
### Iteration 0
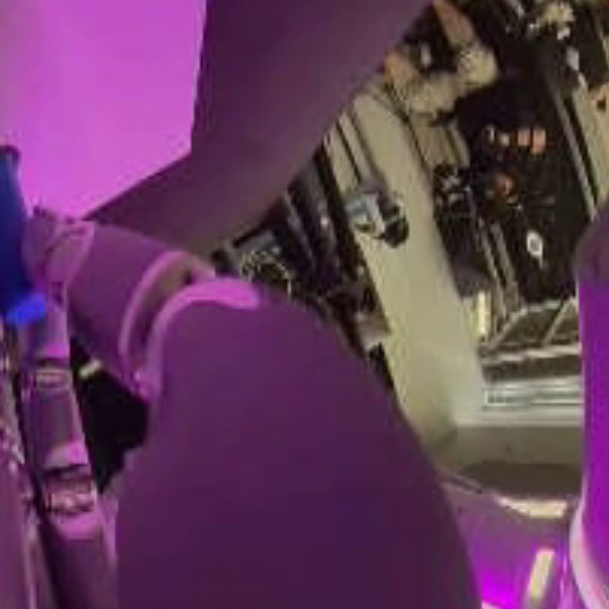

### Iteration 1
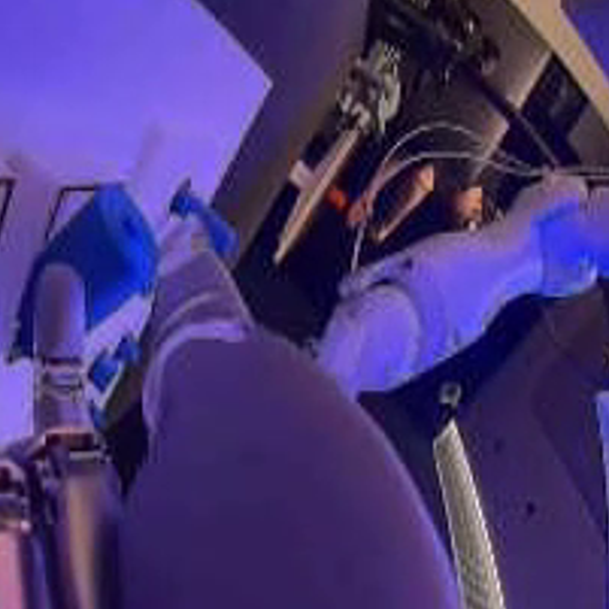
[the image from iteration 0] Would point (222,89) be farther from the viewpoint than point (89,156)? Yes.
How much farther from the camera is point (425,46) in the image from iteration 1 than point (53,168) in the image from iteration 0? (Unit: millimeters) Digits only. 519
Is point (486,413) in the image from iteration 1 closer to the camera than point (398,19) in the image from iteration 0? No.
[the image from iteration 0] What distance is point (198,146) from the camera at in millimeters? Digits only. 232
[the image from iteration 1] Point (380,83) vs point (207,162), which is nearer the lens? point (207,162)
